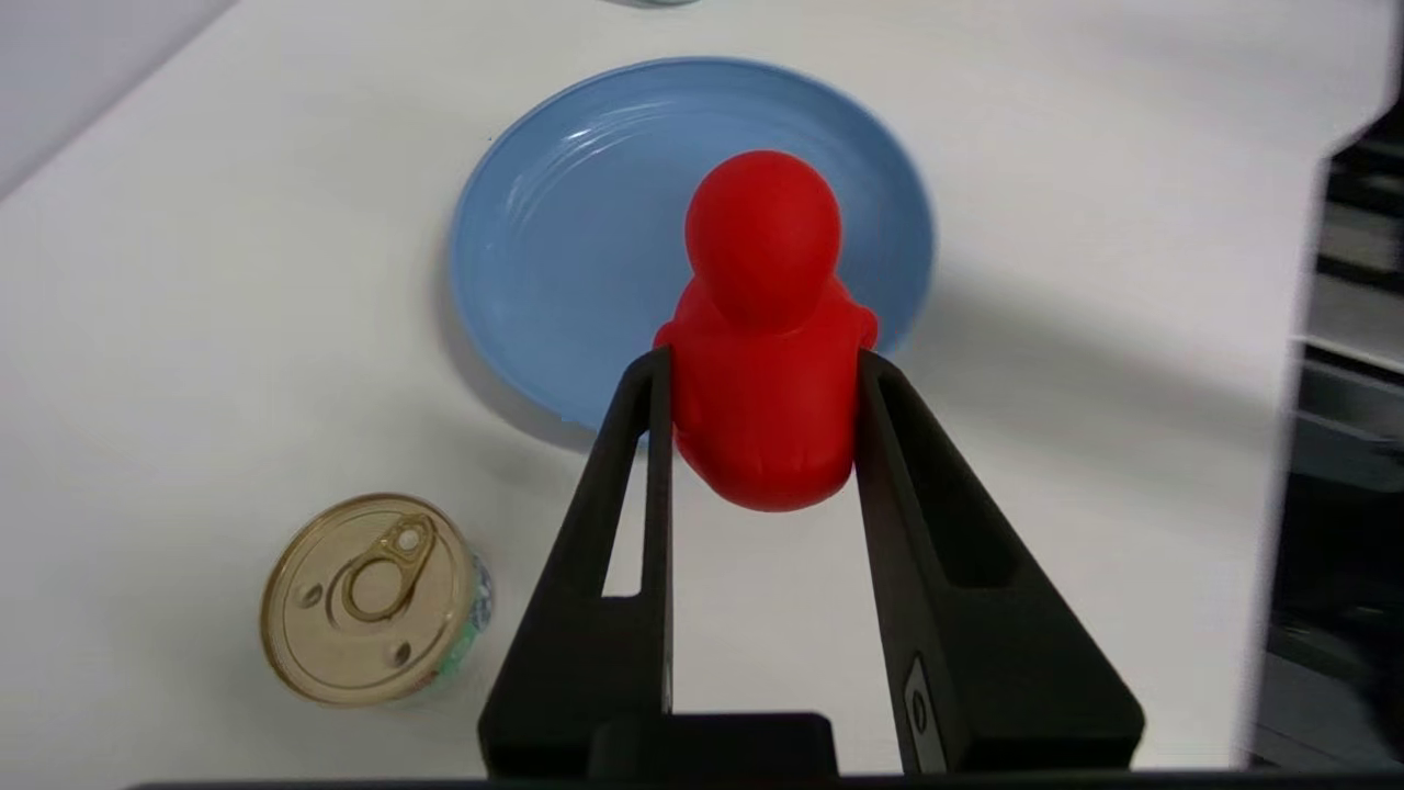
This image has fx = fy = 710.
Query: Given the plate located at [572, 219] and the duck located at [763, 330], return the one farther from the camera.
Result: the plate
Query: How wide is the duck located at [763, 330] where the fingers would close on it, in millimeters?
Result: around 33 millimeters
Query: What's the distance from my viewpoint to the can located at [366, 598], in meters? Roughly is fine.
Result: around 0.22 meters
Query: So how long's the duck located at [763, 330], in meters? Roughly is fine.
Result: around 0.05 meters
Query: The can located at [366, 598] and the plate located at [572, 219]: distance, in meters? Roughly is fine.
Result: around 0.18 meters
